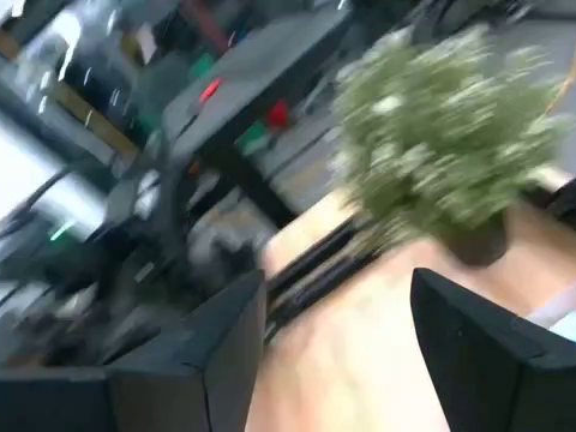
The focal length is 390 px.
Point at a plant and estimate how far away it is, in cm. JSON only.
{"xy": [451, 130], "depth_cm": 25.2}
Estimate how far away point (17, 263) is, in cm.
29.9
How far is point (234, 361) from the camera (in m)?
0.073
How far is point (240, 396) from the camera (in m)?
0.078
